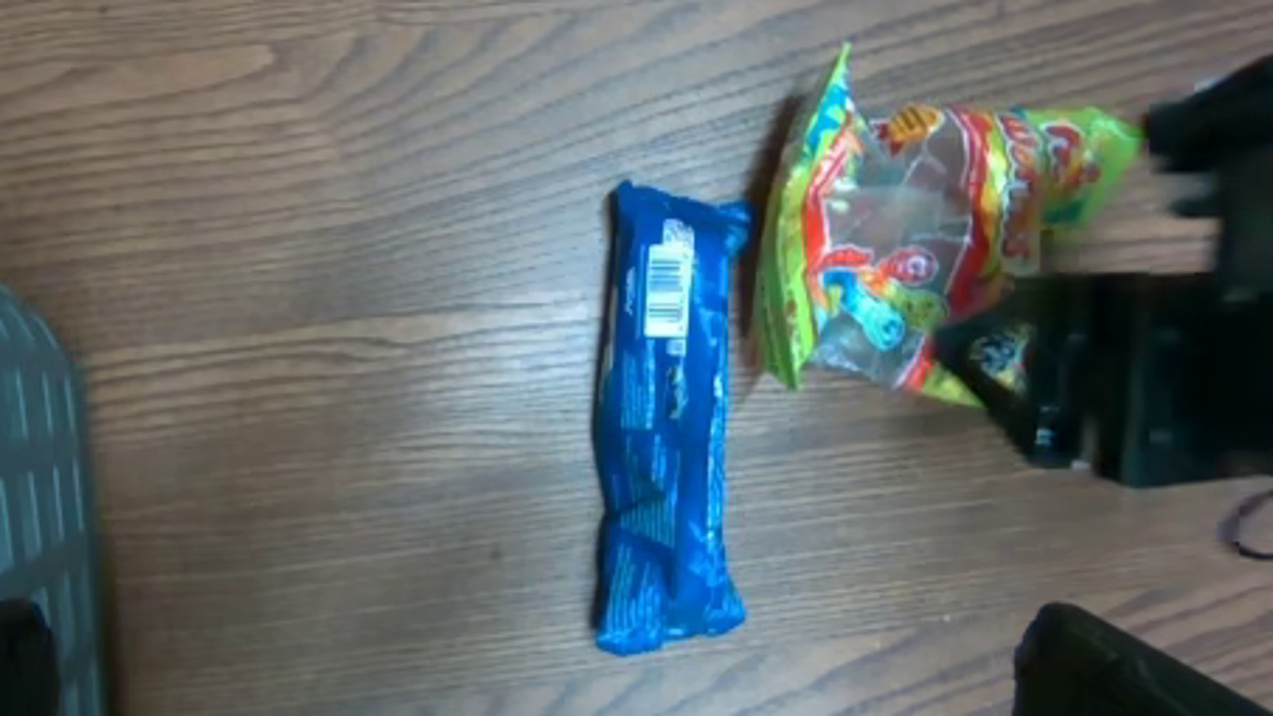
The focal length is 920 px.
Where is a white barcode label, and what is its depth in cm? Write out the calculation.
Location: (667, 256)
Endpoints: (664, 335), (671, 242)
Apparent size = √((671 − 664)² + (335 − 242)²) = 93 px
Actual size ≈ 3.7 cm
Distance from the camera = focal length × actual size / apparent size = 920 × 3.7 / 93 = 36.6 cm
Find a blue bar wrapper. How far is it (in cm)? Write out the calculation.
Location: (667, 596)
Endpoints: (668, 639), (674, 198)
Apparent size = √((674 − 668)² + (639 − 198)²) = 441 px
Actual size ≈ 18.0 cm
Distance from the camera = focal length × actual size / apparent size = 920 × 18.0 / 441 = 37.6 cm
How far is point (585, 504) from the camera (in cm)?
38.9
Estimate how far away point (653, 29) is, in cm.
40.3
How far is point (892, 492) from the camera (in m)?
0.396
